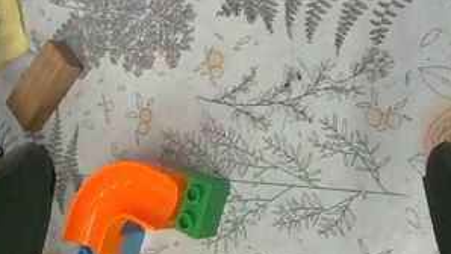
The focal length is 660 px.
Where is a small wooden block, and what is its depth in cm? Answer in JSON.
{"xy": [50, 76], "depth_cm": 44.4}
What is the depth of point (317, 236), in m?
0.35
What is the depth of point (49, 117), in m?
0.46
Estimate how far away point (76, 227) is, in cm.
38.6
